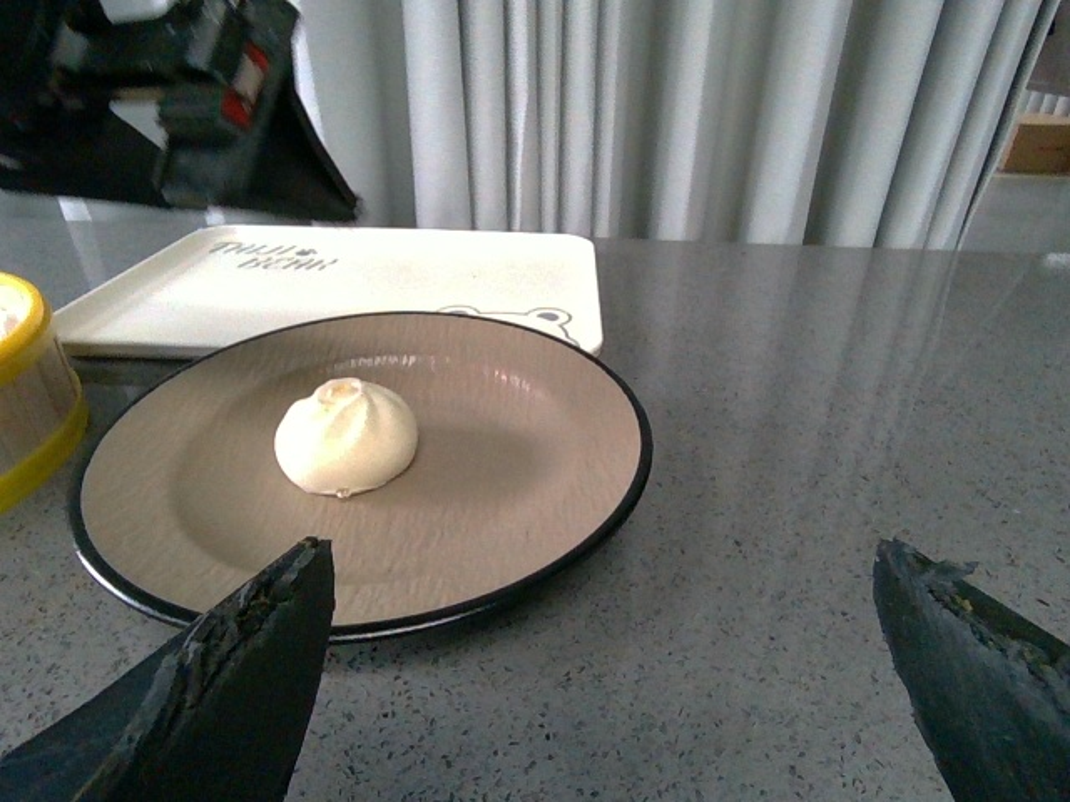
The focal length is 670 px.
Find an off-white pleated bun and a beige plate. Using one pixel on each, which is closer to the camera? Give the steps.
Off-white pleated bun: at (343, 438), depth ≈ 26.4 cm
Beige plate: at (500, 451), depth ≈ 30.5 cm
Comparison: 26.4 < 30.5
Closer: off-white pleated bun
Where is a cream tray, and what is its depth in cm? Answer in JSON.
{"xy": [336, 278], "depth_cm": 57.3}
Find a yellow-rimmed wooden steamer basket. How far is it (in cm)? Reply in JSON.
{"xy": [25, 383], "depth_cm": 30.9}
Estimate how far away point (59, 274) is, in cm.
58.1
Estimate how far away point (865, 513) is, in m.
0.31
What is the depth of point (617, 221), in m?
0.70
